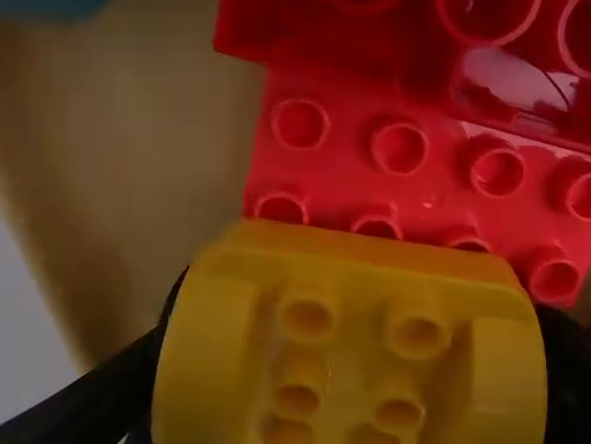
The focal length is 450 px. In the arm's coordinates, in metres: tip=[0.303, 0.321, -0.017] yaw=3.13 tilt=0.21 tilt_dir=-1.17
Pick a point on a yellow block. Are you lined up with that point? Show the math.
Yellow block: pixel (354, 265)
Going straight down, the gripper lands at: (364, 335)
Gap right in the picture ~ 0.001 m
Gap up in the picture ~ 0.027 m
Picture right, in the arm's axes = (cos(yaw), sin(yaw)) = (cos(3.13), sin(3.13)) = (-1.000, 0.012)
Picture up, in the arm's axes = (-sin(yaw), cos(yaw)) = (-0.012, -1.000)
Move = gap right * picture right + gap up * picture up = 0.001 * (-1.000, 0.012) + 0.027 * (-0.012, -1.000) = (-0.001, -0.027) m
New position = tip + move = (0.303, 0.321) + (-0.001, -0.027) = (0.302, 0.294) m
Length of the move = sqrt((-0.001)**2 + (-0.027)**2) = 0.027 m
Lined up (within 0.02 m)? 0.027 >= 0.02, so no
